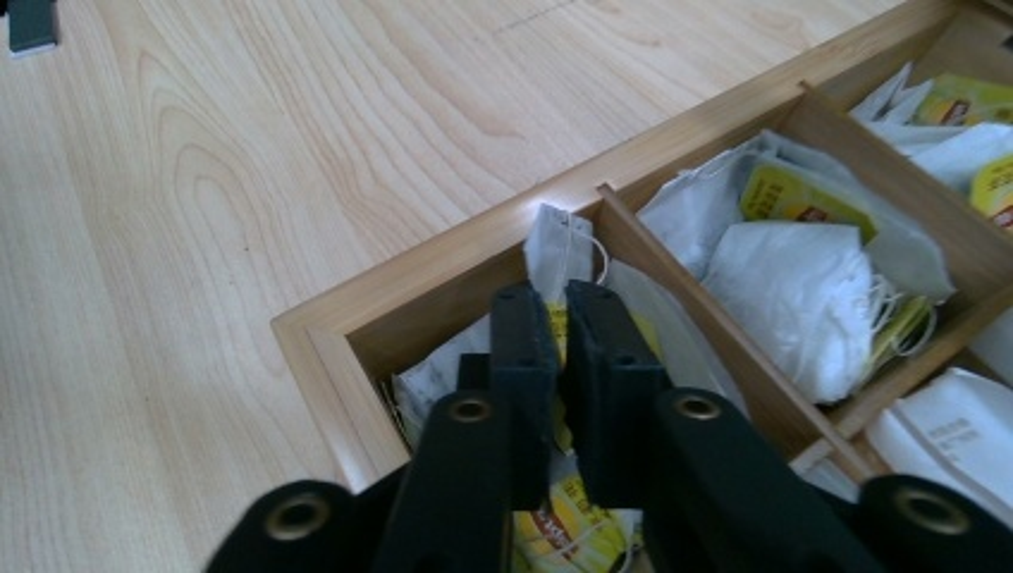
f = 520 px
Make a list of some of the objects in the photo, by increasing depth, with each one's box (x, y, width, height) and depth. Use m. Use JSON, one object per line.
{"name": "black plastic object", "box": [853, 475, 160, 98], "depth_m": 0.059}
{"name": "black plastic object", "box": [645, 389, 239, 184], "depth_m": 0.060}
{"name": "black plastic object", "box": [373, 392, 138, 181], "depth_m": 0.062}
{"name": "black plastic object", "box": [208, 468, 196, 105], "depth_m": 0.065}
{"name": "black plastic object", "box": [559, 282, 112, 227], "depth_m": 0.086}
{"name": "black plastic object", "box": [490, 284, 69, 227], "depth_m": 0.091}
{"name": "wooden compartment box", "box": [275, 0, 738, 489], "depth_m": 0.107}
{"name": "white plastic package", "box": [867, 368, 146, 160], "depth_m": 0.107}
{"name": "white plastic package", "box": [970, 308, 43, 79], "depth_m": 0.112}
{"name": "white plastic package", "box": [760, 131, 196, 172], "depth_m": 0.120}
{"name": "white plastic package", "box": [638, 141, 117, 138], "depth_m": 0.141}
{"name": "white plastic package", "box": [910, 124, 103, 72], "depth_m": 0.148}
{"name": "white plastic package", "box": [851, 62, 83, 62], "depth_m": 0.163}

